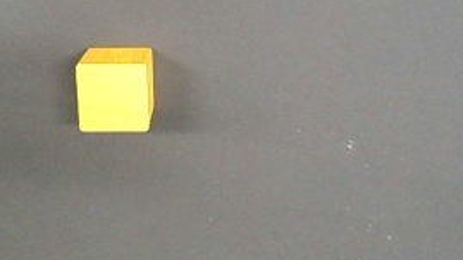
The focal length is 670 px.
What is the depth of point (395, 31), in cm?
50.0
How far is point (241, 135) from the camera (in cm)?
52.6
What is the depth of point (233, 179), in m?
0.54
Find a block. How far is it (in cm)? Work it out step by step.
Location: (114, 90)
Edge pixels: (76, 90), (155, 90)
Span in pixels = 155 − 76 = 79 px
Real span ≈ 5.6 cm
Distance = focal length × real span ÷ span in pixels = 670 × 5.6 ÷ 79 = 47.5 cm
